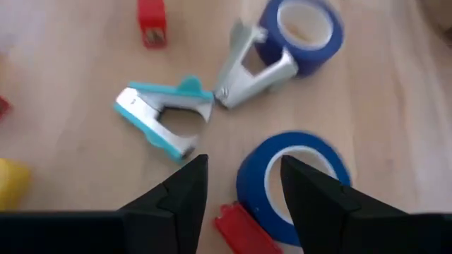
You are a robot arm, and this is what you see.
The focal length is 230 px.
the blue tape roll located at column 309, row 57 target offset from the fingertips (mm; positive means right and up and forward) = [46, 45, 63]
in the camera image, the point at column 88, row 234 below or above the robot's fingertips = below
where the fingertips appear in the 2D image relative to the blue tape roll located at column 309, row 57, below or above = below
